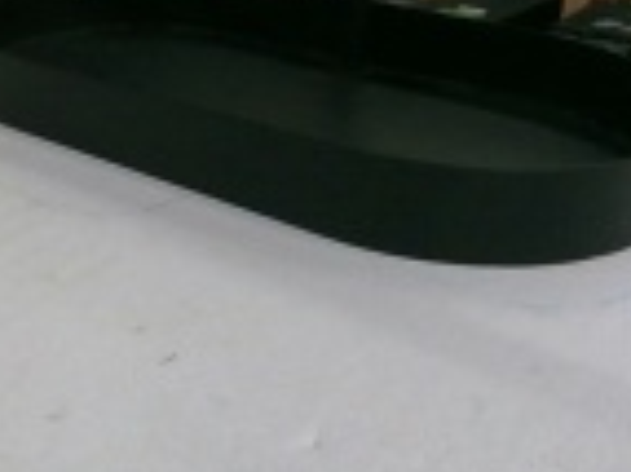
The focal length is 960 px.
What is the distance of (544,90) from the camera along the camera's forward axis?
0.394m

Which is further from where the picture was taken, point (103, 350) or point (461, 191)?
point (461, 191)

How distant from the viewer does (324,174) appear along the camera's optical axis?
0.929ft

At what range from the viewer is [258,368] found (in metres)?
0.228

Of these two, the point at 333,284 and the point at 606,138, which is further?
the point at 606,138

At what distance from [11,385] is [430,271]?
0.393 feet

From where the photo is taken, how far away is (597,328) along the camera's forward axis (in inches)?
10.05

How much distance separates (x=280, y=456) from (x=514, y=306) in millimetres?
88

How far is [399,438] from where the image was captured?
0.692 feet

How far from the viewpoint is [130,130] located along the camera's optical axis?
12.44 inches

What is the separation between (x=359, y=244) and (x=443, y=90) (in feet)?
0.471

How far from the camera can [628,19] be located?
182.4 centimetres

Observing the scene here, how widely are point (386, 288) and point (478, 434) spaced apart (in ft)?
0.192

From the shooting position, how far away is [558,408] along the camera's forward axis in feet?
0.741

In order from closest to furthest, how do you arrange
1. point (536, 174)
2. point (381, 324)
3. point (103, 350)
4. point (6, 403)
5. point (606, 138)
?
point (6, 403) < point (103, 350) < point (381, 324) < point (536, 174) < point (606, 138)

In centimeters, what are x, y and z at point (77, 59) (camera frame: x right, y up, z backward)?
(-10.8, 8.0, -42.3)

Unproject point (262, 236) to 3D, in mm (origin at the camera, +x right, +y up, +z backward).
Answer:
(-16, 0, -285)
